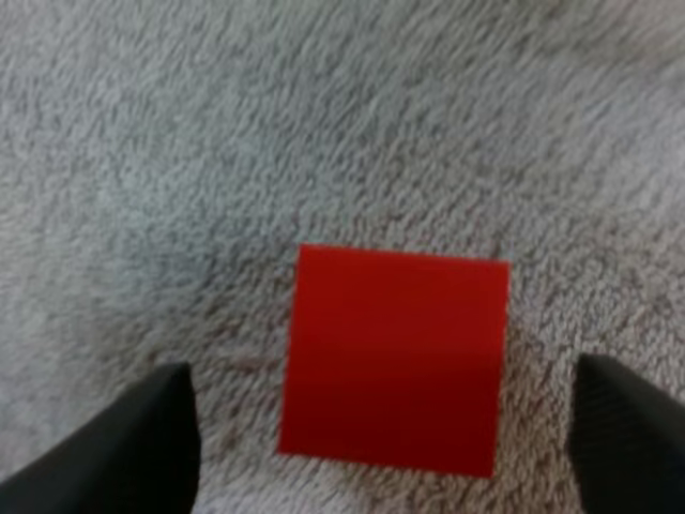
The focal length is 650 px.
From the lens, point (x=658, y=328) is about 153 millimetres away.
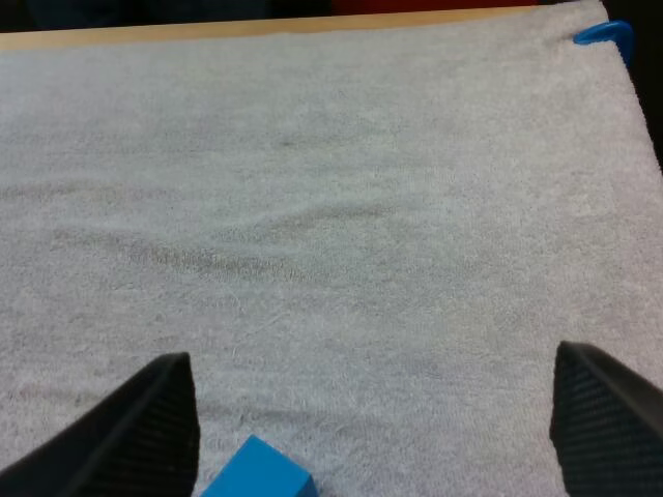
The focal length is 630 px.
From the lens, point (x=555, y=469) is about 325 millimetres away.
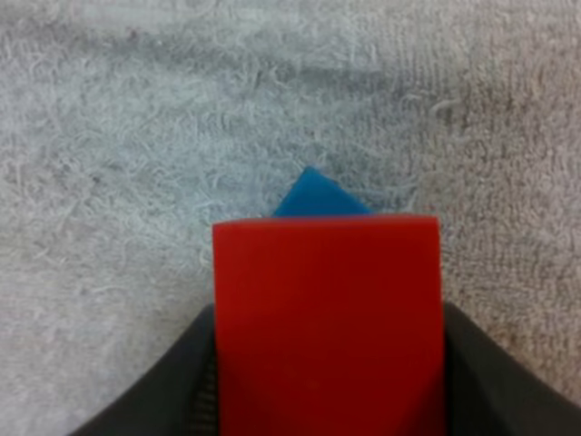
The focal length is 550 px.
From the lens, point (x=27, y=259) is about 186 millimetres away.
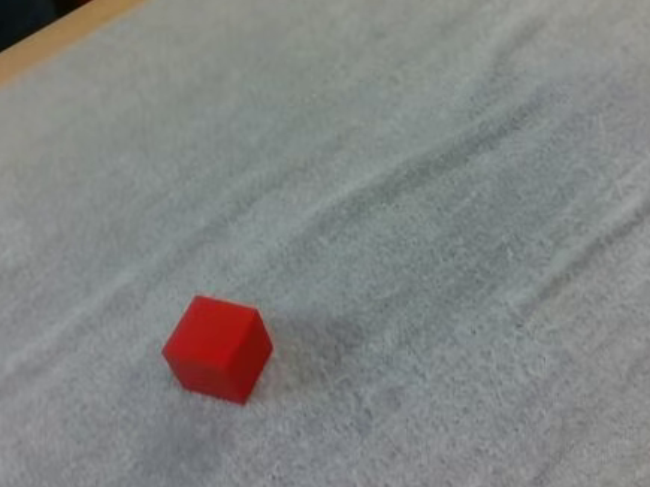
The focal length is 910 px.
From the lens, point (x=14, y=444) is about 513 millimetres away.
